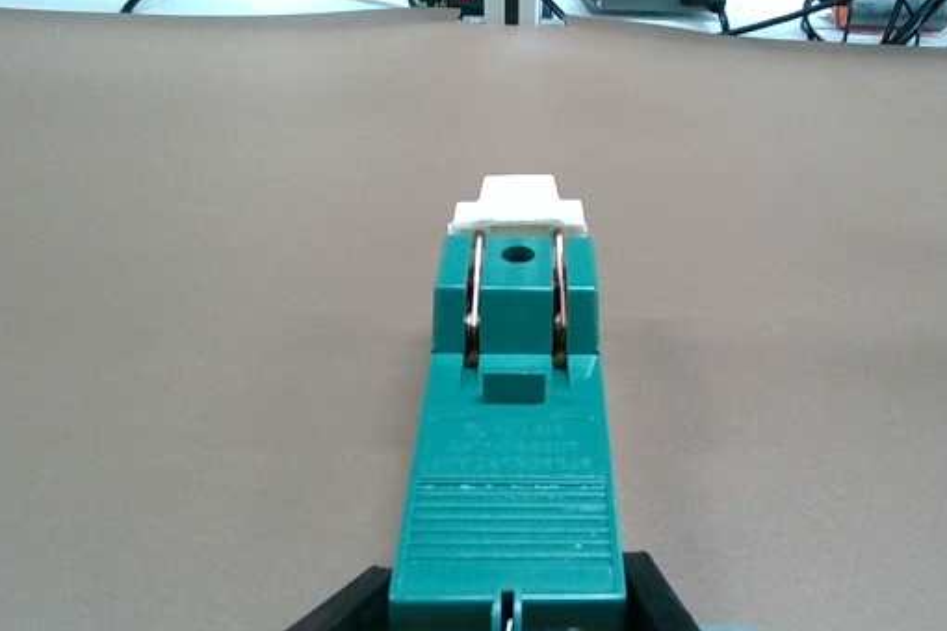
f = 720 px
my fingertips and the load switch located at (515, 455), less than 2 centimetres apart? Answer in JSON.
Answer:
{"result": false}
